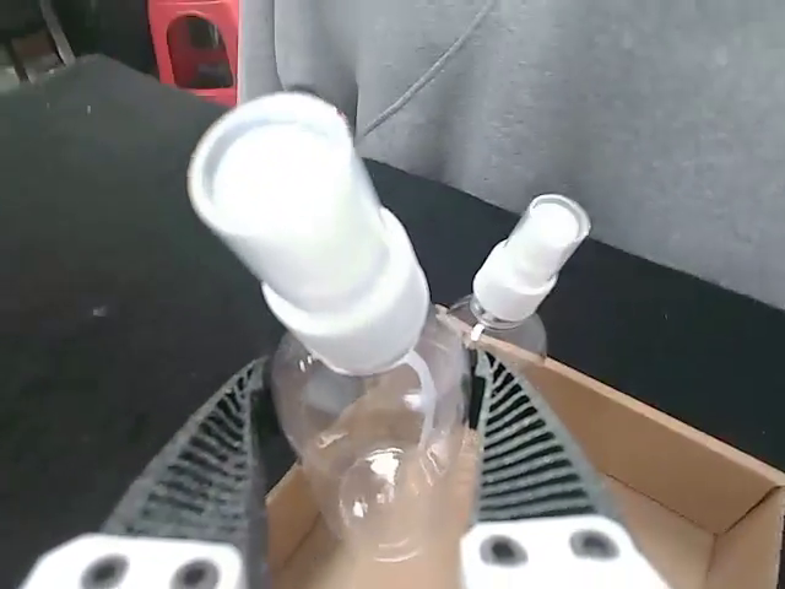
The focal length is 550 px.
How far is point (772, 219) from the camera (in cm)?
34.8
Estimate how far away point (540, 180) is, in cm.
43.2
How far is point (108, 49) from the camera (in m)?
1.266
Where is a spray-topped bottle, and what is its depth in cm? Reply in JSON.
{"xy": [516, 276], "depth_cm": 18.1}
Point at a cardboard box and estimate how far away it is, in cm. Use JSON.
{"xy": [702, 503], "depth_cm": 23.3}
